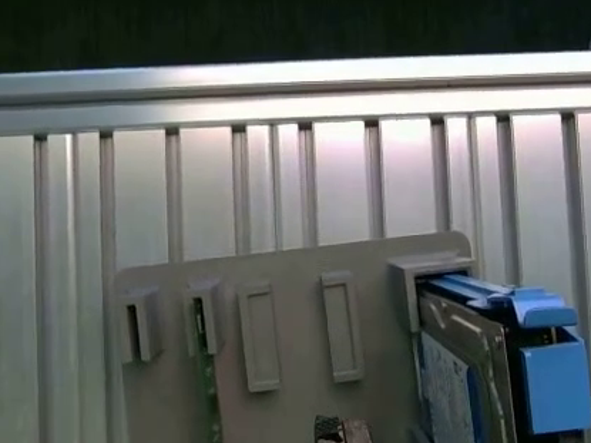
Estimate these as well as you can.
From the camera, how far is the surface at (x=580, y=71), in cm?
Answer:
Roughly 33.2cm.
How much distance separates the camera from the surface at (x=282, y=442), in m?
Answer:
It's roughly 0.323m from the lens.
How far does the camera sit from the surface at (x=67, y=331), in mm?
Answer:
Close to 332mm.
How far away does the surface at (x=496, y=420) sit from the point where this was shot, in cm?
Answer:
Approximately 19.2cm.
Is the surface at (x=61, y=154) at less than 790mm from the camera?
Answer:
Yes.
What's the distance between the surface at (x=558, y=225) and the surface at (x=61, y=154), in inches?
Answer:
Roughly 11.7in.
